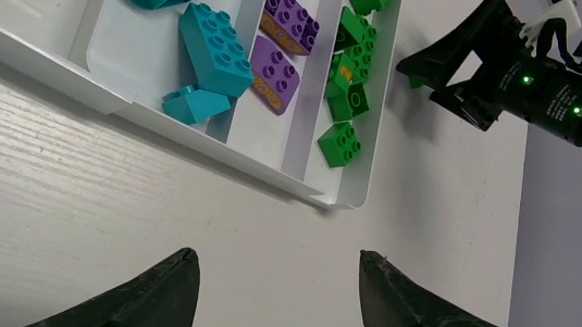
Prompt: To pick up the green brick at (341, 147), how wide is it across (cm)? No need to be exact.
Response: It's about 4 cm across.

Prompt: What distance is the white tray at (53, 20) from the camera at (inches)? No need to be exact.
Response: Around 10 in.

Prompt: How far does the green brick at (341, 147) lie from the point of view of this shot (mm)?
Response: It's roughly 399 mm from the lens.

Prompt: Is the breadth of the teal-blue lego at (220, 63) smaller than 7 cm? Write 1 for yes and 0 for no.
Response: 1

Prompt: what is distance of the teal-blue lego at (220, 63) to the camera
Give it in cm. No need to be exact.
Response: It's roughly 27 cm from the lens.

